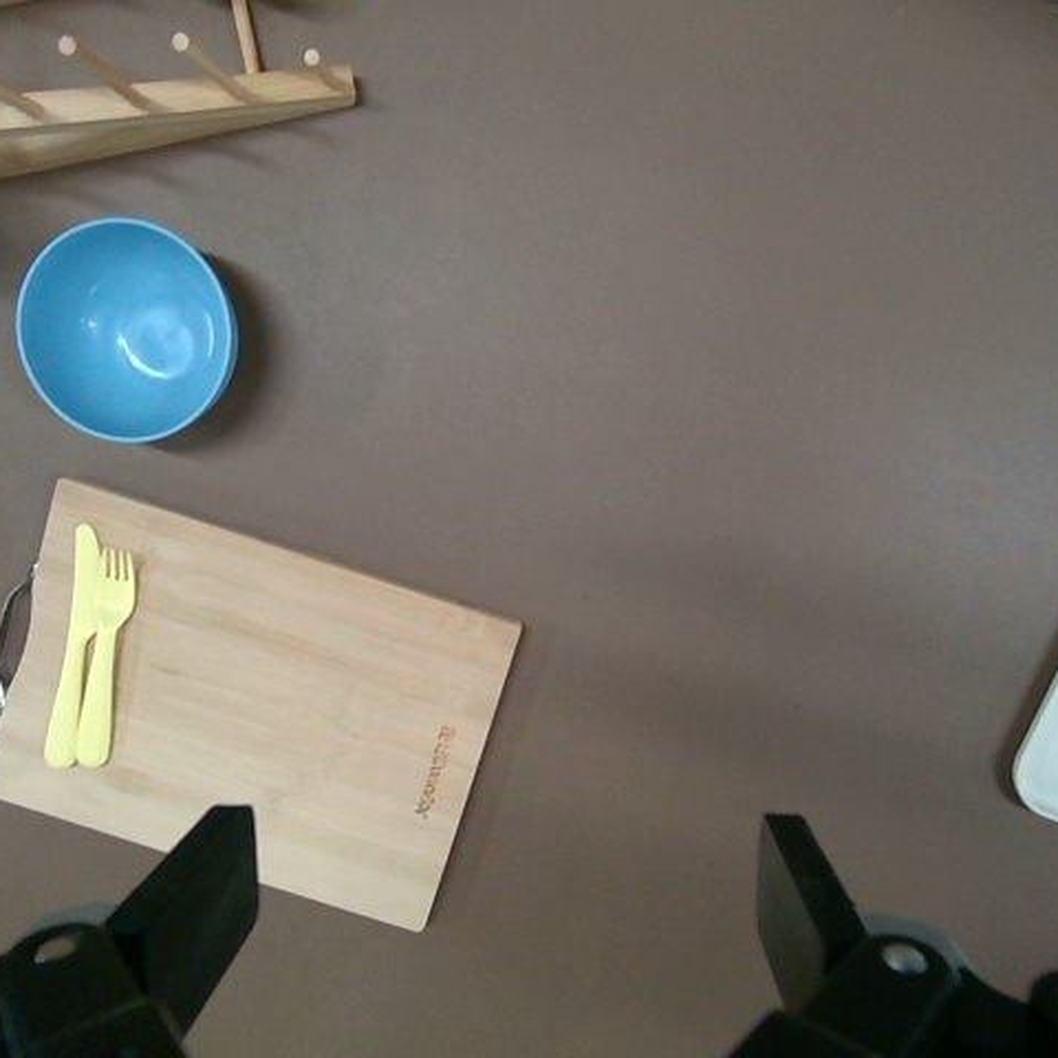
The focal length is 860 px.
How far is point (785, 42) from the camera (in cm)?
54.7
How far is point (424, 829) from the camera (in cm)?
60.1
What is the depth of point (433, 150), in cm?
55.8
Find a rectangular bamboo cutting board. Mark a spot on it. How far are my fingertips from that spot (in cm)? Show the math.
Where the fingertips would meet: pixel (508, 861), depth ≈ 16.4 cm
Rectangular bamboo cutting board: pixel (292, 715), depth ≈ 59.1 cm
Forward = object depth − fingertip depth = 59.1 − 16.4 = 42.7 cm
Right of the fingertips ≈ -17.7 cm
Down from the fingertips ≈ 6.0 cm
Total distance = √(forward² + right² + down²) = √(42.7² + (-17.7)² + 6.0²) = 46.6 cm
